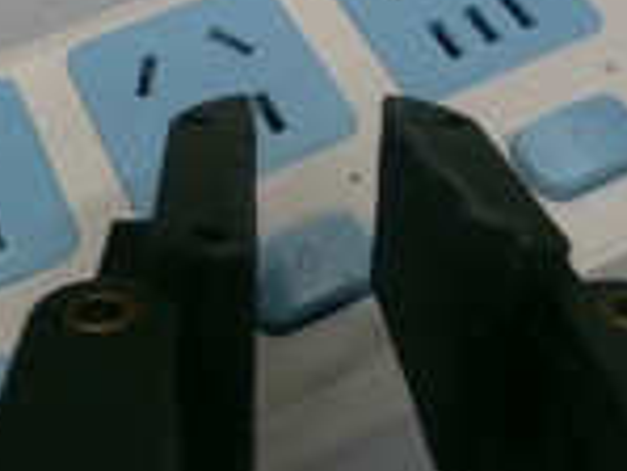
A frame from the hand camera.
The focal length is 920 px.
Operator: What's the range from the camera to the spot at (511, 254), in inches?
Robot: 3.1in
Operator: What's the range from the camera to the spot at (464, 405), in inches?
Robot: 3.2in
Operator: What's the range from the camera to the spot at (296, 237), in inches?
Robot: 4.7in
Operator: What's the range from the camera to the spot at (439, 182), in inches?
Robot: 3.3in
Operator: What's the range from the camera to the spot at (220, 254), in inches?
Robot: 3.0in
